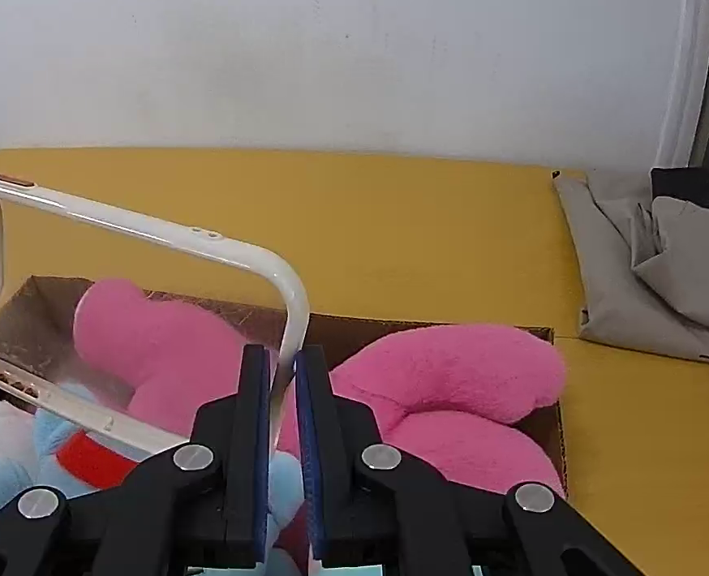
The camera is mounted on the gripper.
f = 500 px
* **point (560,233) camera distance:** 639 millimeters
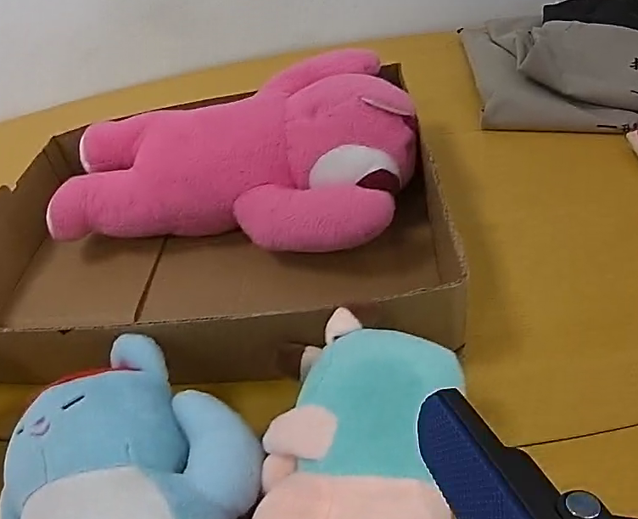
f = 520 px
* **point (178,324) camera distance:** 315 millimeters
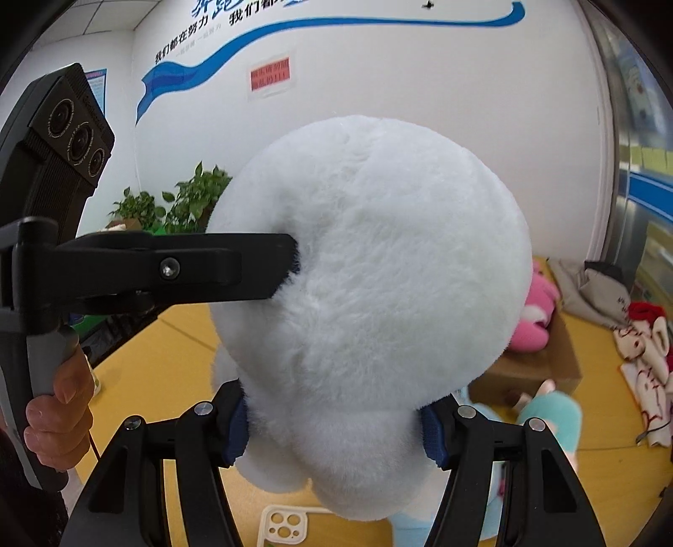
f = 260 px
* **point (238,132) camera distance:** 949 millimeters
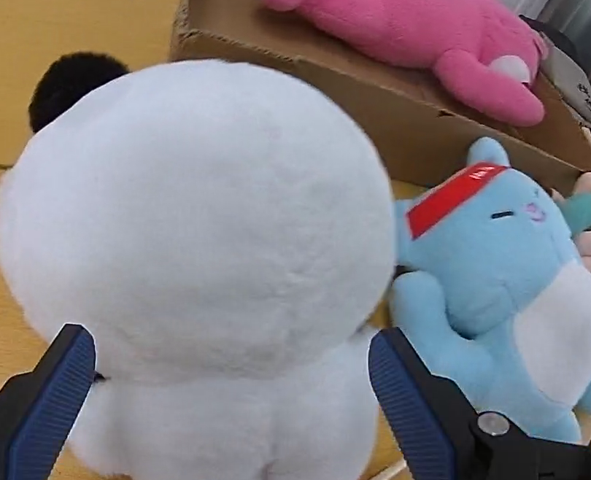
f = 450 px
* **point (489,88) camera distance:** 401 millimeters
